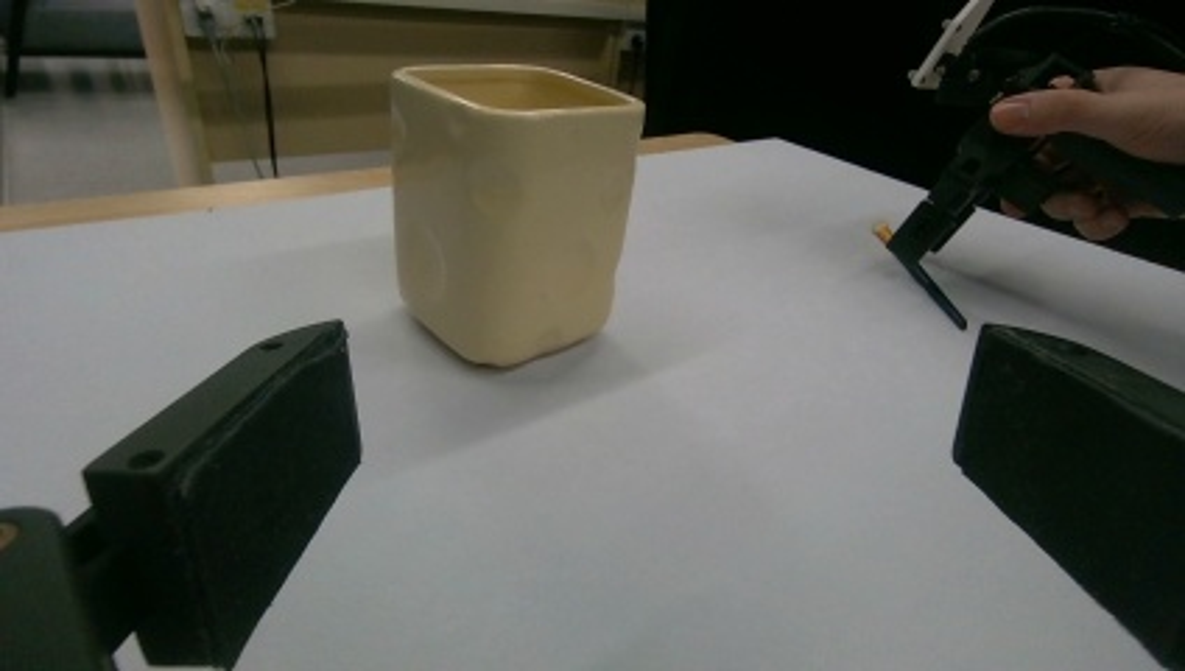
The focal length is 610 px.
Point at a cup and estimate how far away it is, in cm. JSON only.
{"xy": [515, 135], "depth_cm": 20.7}
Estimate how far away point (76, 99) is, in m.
2.807
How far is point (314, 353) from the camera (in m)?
0.081
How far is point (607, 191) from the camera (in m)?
0.247
